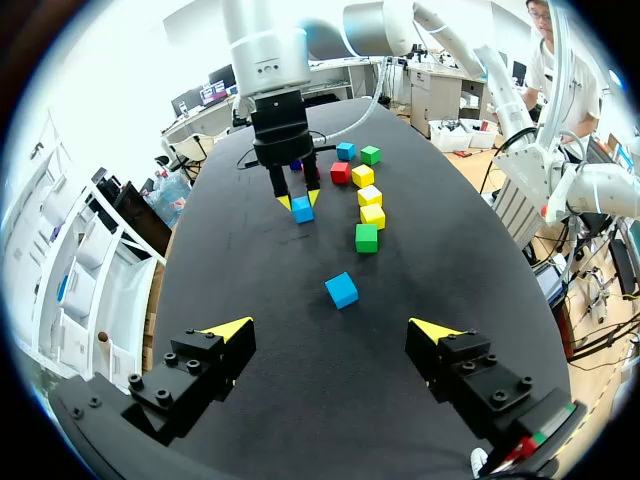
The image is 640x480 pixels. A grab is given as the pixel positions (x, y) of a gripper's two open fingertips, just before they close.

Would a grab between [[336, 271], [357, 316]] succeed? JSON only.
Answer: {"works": true}

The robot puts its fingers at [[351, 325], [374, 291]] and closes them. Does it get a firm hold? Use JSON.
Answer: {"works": false, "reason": "slips"}

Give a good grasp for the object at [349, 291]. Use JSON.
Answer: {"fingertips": [[325, 303], [361, 285]]}

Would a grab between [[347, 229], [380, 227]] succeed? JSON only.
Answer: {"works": false, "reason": "slips"}

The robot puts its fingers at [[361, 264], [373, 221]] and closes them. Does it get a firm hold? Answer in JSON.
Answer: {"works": false, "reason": "blocked"}

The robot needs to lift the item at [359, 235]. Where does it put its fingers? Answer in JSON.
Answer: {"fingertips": [[350, 242], [383, 242]]}

